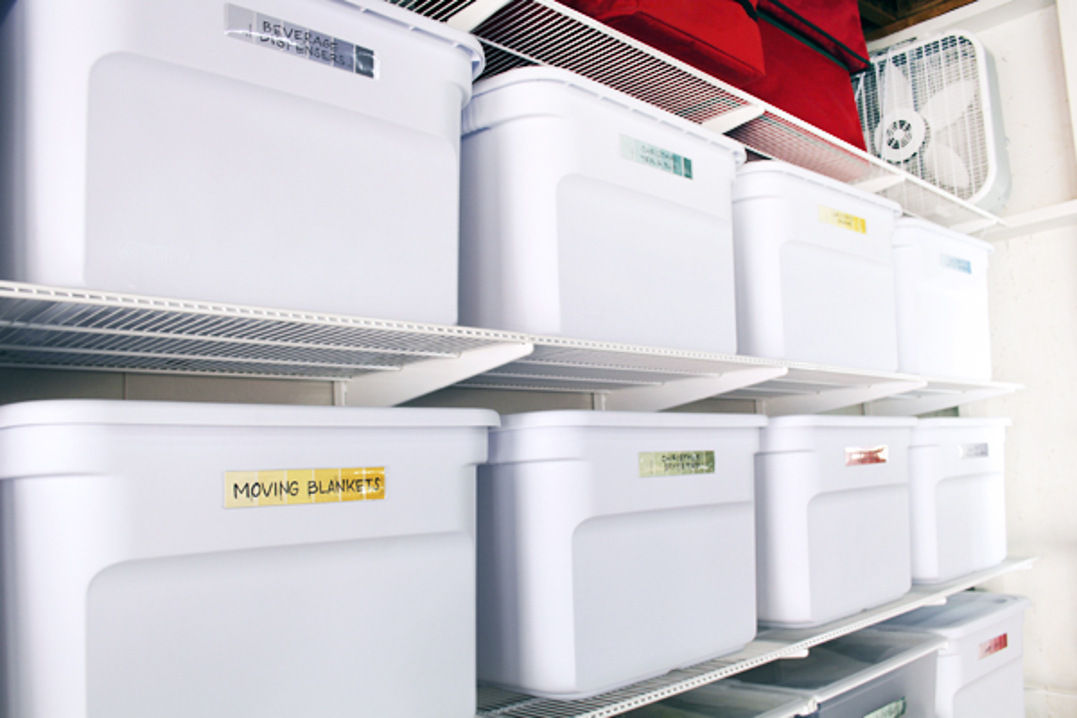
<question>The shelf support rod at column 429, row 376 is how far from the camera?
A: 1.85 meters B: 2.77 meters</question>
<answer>A</answer>
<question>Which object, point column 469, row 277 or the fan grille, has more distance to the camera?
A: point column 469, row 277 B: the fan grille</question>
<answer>B</answer>
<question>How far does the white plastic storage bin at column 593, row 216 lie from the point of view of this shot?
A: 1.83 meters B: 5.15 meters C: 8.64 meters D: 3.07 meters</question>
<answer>A</answer>
